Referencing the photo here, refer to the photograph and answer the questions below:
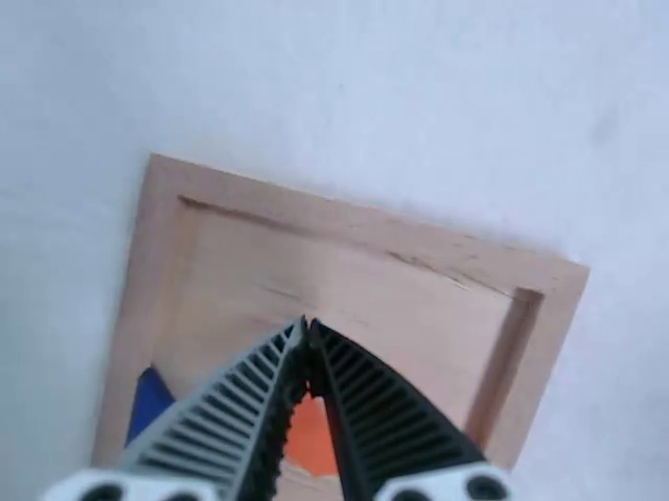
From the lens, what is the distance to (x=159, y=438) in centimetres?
8.5

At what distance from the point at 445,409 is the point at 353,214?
0.209 feet

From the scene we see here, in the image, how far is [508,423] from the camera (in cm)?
13.9

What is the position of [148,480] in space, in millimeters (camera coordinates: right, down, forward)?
(-29, 36, 74)

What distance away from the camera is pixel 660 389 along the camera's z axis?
13.5cm

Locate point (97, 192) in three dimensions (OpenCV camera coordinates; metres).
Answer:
(-0.067, -0.017, 0.134)

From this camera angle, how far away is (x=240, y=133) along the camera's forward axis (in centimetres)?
12.9

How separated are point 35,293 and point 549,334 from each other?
0.491ft

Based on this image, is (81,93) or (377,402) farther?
(81,93)

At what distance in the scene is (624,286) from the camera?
131 millimetres

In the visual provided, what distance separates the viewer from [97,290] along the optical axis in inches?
5.47

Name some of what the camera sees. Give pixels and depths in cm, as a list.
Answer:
- square wooden tray (345, 219): 13.1 cm

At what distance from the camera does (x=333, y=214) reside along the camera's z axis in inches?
5.16

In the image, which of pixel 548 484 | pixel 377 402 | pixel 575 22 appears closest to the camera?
pixel 377 402

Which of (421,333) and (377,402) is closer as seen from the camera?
(377,402)

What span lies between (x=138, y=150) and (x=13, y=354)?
0.075 m

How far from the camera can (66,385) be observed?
5.71 inches

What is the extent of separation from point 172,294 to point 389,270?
63 mm
